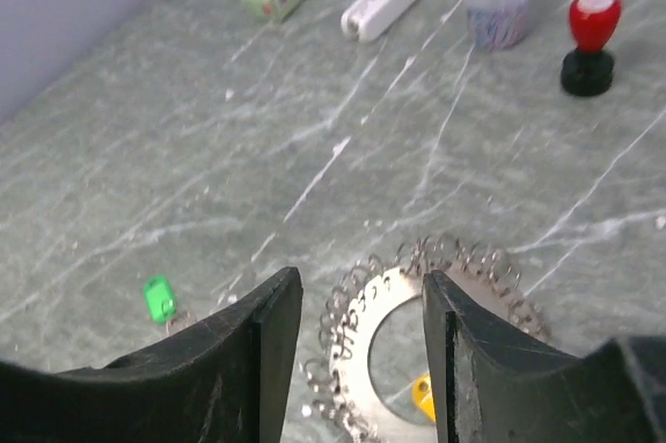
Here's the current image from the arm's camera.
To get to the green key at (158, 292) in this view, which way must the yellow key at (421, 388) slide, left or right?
Left
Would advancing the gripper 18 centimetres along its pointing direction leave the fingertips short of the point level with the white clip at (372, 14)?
Yes
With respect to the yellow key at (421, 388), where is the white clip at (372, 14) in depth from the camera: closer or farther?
Farther
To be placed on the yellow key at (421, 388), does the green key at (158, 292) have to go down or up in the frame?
Down
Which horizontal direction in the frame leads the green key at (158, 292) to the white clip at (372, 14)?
Right
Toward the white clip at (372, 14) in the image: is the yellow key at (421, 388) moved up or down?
Up
